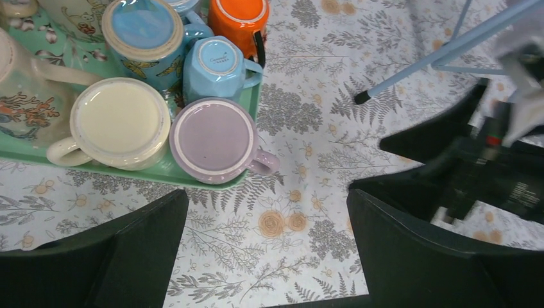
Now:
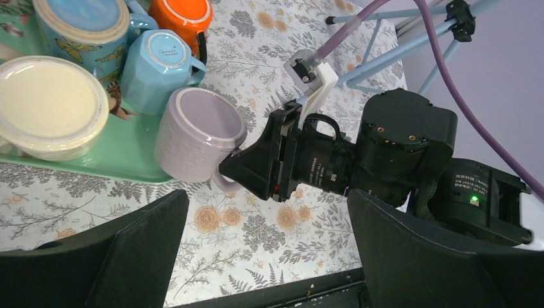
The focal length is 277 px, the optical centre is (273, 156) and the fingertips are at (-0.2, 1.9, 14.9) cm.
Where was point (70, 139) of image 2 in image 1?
[139, 153]
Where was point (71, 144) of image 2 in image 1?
[143, 156]
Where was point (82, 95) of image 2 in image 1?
[146, 111]
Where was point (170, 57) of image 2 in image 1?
[221, 64]
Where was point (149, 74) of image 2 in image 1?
[203, 84]
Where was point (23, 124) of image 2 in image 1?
[102, 143]
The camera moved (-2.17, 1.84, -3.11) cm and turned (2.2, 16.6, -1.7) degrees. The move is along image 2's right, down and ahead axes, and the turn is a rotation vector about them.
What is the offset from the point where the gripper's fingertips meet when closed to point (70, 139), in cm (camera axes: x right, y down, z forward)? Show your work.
Match in image 1: (139, 153)
Lens distortion: small
With the camera's turn undone = (139, 153) rotated by (-2.2, -16.6, 1.7) degrees = (20, 158)
Shift in x = 20 - 70 = -50 px
Pixels from centre = 20 - 273 = -253 px
Depth = (focal length * move right - pixels from centre * move ahead) / shift = (277 * (-2.17) - (-253) * (-3.11)) / (-50) = (-601.09 - 786.83) / (-50) = -1387.92 / (-50) = 27.8 cm
Right of the camera ≈ -20.6 cm
Down from the camera ≈ -1.8 cm
Offset = (right, down, depth) - fingertips = (-20.6, -1.8, 27.8) - (-0.2, 1.9, 14.9) = (-20.4, -3.7, 12.9) cm
Between the fingers? no
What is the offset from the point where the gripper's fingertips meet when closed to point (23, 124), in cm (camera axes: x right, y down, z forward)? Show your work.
Match in image 1: (102, 143)
Lens distortion: small
With the camera's turn undone = (102, 143) rotated by (-2.2, -16.6, 1.7) degrees = (-37, 144)
Shift in x = -37 - 23 = -60 px
Pixels from centre = -37 - 273 = -310 px
Depth = (focal length * move right - pixels from centre * move ahead) / shift = (277 * (-2.17) - (-310) * (-3.11)) / (-60) = (-601.09 - 964.1) / (-60) = -1565.19 / (-60) = 26.1 cm
Right of the camera ≈ -23.9 cm
Down from the camera ≈ -3.1 cm
Offset = (right, down, depth) - fingertips = (-23.9, -3.1, 26.1) - (-0.2, 1.9, 14.9) = (-23.7, -5.0, 11.2) cm
Between the fingers? no
